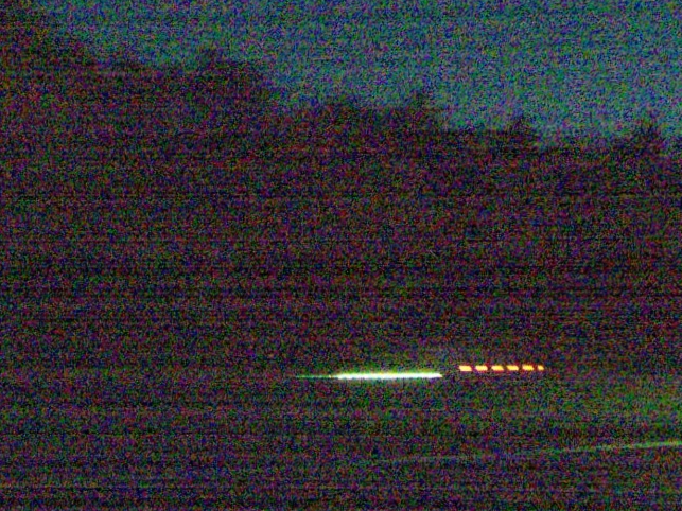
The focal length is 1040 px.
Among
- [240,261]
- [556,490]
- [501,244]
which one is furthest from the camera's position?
[501,244]

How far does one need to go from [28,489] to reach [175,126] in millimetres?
36126

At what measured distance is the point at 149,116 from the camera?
1769 inches

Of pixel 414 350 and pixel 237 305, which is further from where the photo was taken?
pixel 414 350

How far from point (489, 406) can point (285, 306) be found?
26.9 meters

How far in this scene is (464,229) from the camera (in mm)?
52125

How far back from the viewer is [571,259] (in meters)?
53.2

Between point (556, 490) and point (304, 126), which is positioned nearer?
point (556, 490)

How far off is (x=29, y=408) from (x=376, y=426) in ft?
17.5

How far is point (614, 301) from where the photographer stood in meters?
57.6

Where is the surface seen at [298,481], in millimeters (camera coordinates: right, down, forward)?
(-426, 2146, 10372)

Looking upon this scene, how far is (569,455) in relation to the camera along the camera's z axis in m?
13.9

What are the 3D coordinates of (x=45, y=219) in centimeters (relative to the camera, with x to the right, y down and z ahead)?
(-1066, -130, 3694)

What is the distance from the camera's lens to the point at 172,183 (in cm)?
4268

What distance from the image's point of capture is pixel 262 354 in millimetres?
41653

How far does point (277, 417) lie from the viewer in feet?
45.2

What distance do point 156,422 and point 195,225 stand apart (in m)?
28.4

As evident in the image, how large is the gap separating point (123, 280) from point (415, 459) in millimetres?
25667

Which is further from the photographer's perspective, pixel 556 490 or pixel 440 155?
pixel 440 155

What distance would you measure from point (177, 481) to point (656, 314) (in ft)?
176

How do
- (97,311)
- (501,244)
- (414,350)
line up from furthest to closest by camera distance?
(501,244) → (414,350) → (97,311)

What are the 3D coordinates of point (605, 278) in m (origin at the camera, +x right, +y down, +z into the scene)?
(12.49, 1.21, 55.68)

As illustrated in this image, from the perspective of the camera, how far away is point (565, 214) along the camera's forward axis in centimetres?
5651
